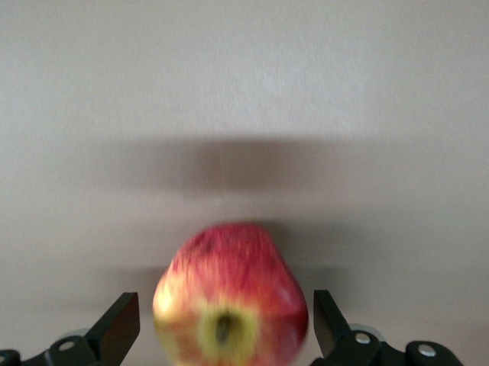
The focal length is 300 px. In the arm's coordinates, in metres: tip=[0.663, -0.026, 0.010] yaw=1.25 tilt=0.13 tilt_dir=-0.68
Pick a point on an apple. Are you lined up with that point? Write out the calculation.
Apple: pixel (230, 308)
Going straight down, the gripper lands at: (228, 298)
Offset right in the image ≈ 0.006 m
Offset up in the image ≈ 0.021 m (measured in the arm's xy plane; from this camera angle, the point appears below the landing spot)
Image right, in the arm's axes = (cos(yaw), sin(yaw)) = (cos(1.25), sin(1.25)) = (0.315, 0.949)
Image up, in the arm's axes = (-sin(yaw), cos(yaw)) = (-0.949, 0.315)
Move = offset right * image right + offset up * image up = 0.006 * (0.315, 0.949) + 0.021 * (-0.949, 0.315) = (-0.018, 0.012) m
New position = tip + move = (0.663, -0.026) + (-0.018, 0.012) = (0.645, -0.014) m
Distance to move = sqrt((-0.018)^2 + 0.012^2) = 0.022 m
Lined up (within 0.02 m)? 0.022 >= 0.02, so no
